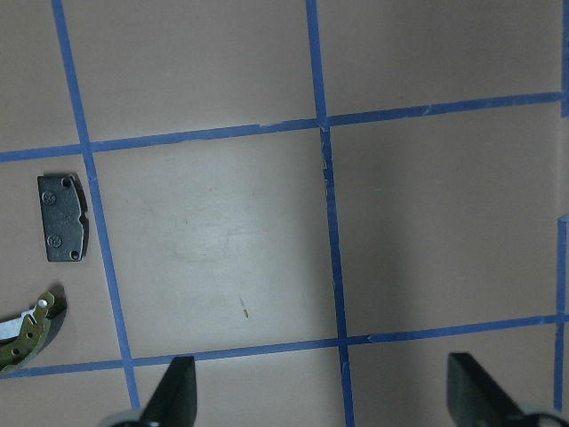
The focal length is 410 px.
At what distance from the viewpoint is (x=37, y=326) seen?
0.429 meters

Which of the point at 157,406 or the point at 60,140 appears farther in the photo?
the point at 60,140

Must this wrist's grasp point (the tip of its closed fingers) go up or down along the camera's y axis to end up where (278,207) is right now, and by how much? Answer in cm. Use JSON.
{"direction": "up", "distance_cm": 6.5}

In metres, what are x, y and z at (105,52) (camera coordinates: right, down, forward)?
(-0.175, -0.156, 0.397)

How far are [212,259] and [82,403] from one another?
23.0 centimetres

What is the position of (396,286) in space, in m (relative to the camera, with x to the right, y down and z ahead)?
(0.118, 0.076, 0.444)

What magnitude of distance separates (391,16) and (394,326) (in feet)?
1.040

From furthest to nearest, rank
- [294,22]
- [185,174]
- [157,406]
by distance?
[185,174] > [294,22] > [157,406]

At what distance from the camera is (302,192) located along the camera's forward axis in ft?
1.390

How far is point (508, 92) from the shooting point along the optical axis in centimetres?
40.6

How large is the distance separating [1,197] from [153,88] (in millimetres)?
195

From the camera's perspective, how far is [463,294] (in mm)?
446

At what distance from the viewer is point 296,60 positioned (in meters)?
0.399

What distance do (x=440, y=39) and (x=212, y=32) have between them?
8.63 inches

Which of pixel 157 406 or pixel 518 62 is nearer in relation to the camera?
pixel 157 406

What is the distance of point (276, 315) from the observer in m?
0.449

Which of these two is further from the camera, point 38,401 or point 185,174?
point 38,401

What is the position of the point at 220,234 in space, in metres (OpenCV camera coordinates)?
(-0.070, 0.020, 0.432)

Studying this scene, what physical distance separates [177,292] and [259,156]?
17.1 cm

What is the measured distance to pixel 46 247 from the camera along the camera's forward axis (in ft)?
1.385

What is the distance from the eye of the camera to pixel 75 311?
447 millimetres

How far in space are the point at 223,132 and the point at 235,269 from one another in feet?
0.470

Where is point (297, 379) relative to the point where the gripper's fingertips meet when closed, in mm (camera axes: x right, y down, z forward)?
(-1, 127, 304)

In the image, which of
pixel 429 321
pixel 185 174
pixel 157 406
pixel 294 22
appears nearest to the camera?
pixel 157 406

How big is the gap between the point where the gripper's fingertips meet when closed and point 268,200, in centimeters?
27.6

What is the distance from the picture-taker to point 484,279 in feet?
1.452

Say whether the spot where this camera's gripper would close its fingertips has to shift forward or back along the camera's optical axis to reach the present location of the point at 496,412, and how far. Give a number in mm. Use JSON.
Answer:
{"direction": "back", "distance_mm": 50}
